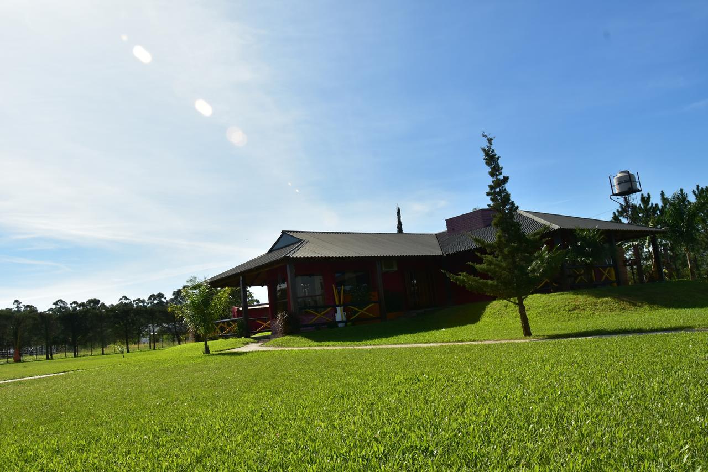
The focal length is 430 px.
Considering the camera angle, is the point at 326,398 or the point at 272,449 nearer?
the point at 272,449

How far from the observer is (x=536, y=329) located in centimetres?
1518

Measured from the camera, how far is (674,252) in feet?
136

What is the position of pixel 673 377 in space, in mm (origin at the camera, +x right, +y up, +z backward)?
(3785, -1675, -5090)

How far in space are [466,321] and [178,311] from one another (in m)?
12.9

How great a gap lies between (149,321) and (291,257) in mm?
41119

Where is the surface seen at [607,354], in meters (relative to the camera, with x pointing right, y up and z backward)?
(4.25, -1.99, -7.20)

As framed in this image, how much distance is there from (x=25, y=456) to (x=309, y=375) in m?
4.51

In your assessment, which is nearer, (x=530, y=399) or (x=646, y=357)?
(x=530, y=399)

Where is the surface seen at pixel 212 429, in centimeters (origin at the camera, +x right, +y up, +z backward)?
(-156, -213, -473)

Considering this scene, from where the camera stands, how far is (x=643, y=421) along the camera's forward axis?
368 centimetres

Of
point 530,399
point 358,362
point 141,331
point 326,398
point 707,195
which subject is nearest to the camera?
point 530,399

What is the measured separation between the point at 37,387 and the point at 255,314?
60.4 feet

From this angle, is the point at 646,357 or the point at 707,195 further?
the point at 707,195

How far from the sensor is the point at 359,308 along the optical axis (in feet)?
75.7

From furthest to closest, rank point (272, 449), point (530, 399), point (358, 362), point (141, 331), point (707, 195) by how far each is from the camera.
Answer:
point (141, 331) > point (707, 195) > point (358, 362) > point (530, 399) > point (272, 449)

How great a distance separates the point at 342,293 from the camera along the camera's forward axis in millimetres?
24031

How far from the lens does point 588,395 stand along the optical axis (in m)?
4.64

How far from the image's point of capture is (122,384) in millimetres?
9797

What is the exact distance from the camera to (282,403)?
576cm

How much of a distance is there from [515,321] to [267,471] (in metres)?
16.1

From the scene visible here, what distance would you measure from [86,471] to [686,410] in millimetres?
5394

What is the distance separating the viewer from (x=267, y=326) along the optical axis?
2636cm
